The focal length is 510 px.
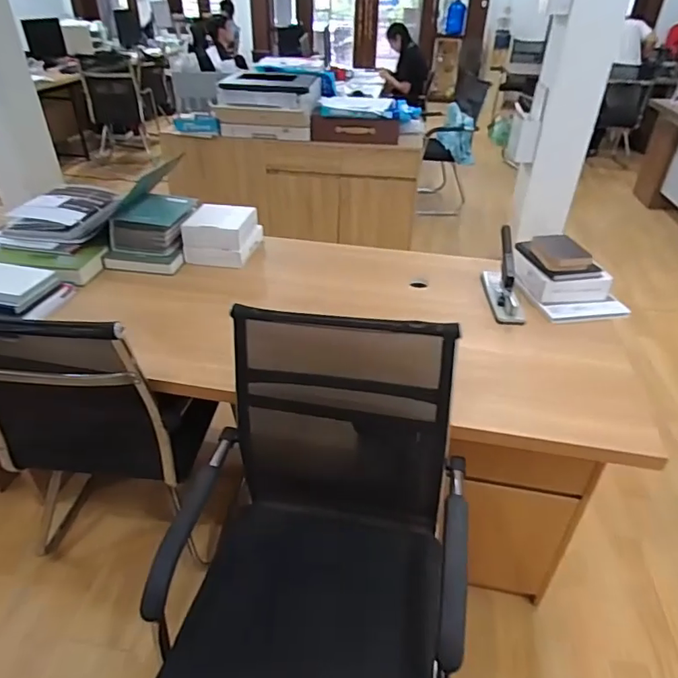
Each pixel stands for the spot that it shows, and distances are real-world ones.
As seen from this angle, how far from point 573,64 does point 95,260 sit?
2.19 meters

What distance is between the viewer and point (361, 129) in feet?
8.69

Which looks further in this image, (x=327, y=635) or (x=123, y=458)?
(x=123, y=458)

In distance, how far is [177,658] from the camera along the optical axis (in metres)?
0.93

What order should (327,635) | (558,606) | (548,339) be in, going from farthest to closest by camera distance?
(558,606), (548,339), (327,635)

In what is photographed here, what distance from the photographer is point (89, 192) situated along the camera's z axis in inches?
63.24

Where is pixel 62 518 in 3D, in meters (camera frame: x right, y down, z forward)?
(-0.854, 0.554, 1.558)

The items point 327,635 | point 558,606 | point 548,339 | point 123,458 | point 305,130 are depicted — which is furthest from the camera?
point 305,130

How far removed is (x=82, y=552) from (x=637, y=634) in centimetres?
157.0

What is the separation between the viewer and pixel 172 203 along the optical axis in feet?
5.18

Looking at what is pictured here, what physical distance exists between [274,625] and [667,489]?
1.36m

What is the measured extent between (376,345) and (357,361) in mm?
53

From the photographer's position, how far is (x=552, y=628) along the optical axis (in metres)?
1.36

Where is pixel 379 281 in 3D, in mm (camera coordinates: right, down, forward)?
(121, -171, 1518)

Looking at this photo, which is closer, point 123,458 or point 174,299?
point 174,299

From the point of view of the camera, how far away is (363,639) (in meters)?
1.12

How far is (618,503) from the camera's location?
1.67 metres

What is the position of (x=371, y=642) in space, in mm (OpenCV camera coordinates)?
(73, 681, 1124)

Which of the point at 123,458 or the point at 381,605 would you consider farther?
the point at 123,458

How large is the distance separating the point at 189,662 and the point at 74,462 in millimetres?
732

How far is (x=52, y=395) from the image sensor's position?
132.5cm

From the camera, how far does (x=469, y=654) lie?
1306 millimetres

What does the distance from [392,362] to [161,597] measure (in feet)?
1.96
